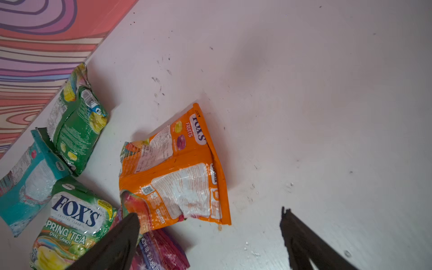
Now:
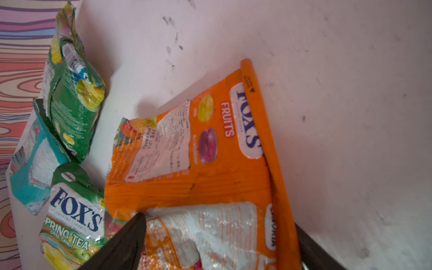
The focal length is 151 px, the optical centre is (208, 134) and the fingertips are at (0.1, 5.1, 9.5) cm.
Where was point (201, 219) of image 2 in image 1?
[180, 183]
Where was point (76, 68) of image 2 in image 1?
[91, 105]
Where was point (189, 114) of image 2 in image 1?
[170, 131]
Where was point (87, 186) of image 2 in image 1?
[86, 192]
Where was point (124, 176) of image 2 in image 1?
[133, 172]
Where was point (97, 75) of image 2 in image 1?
[105, 109]
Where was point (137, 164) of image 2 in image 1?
[140, 164]
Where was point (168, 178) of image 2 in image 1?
[163, 162]
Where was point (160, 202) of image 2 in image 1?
[159, 174]
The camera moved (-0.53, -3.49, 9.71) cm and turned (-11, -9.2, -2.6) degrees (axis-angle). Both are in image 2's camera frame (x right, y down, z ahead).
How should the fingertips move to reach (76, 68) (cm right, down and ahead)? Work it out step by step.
Match in image 1: (91, 105)
Lens distortion: small
With the camera's turn undone = (91, 105) rotated by (11, 9.2, 2.6) degrees = (123, 73)
Shift in x = 123 − 76 = 47 px
Pixels from centre = 123 − 208 = -85 px
Depth = (focal length × move right − pixels from centre × move ahead) / shift = (151 × (-0.53) − (-85) × 9.71) / 47 = (-80.03 − (-825.35)) / 47 = 745.32 / 47 = 15.9 cm
Right of the camera ≈ -13.9 cm
Down from the camera ≈ -6.5 cm
Offset = (right, down, depth) − fingertips = (-13.9, -6.5, 15.9) − (0.1, 5.1, 9.5) = (-14.0, -11.6, 6.4) cm
Between the fingers? no
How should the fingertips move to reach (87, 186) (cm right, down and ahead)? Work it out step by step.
Match in image 1: (86, 192)
Lens distortion: small
With the camera's turn undone = (86, 192) rotated by (11, 9.2, 2.6) degrees = (125, 152)
Shift in x = 125 − 87 = 38 px
Pixels from centre = 125 − 208 = -83 px
Depth = (focal length × move right − pixels from centre × move ahead) / shift = (151 × (-0.53) − (-83) × 9.71) / 38 = (-80.03 − (-805.93)) / 38 = 725.9 / 38 = 19.1 cm
Right of the camera ≈ -15.3 cm
Down from the camera ≈ 6.1 cm
Offset = (right, down, depth) − fingertips = (-15.3, 6.1, 19.1) − (0.1, 5.1, 9.5) = (-15.4, 1.0, 9.6) cm
Between the fingers? no
